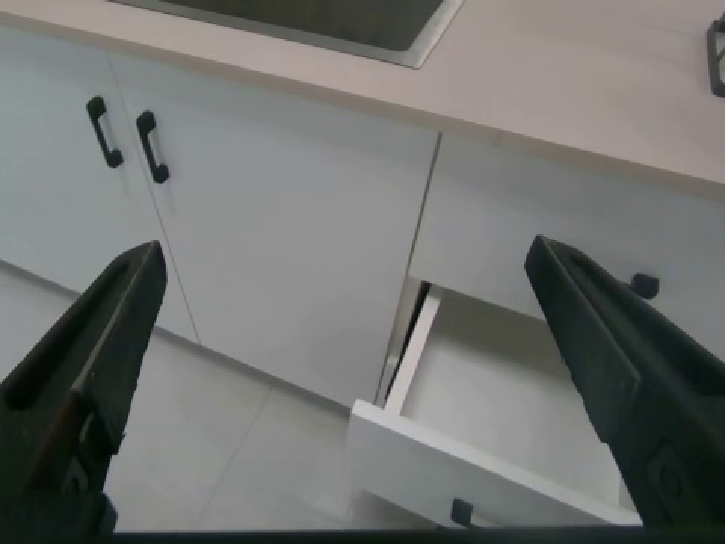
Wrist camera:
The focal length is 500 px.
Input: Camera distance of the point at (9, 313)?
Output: That's 101.8 centimetres.
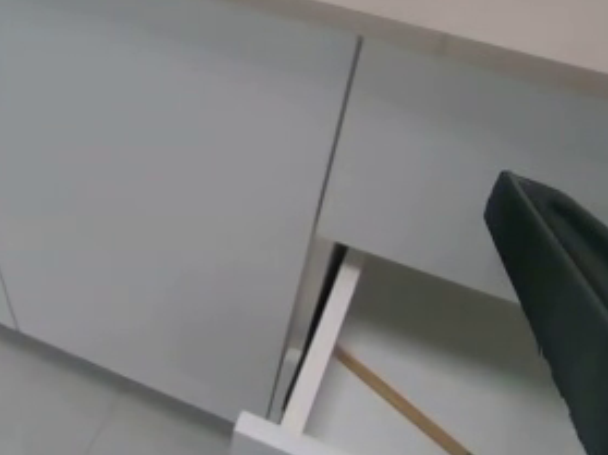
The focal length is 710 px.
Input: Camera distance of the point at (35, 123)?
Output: That's 59.2 centimetres.
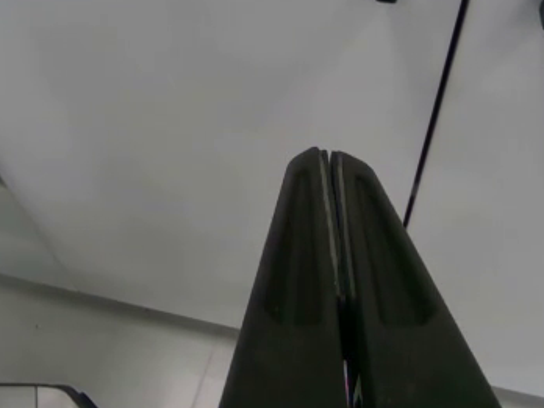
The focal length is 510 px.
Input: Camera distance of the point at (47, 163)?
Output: That's 43.7 centimetres.
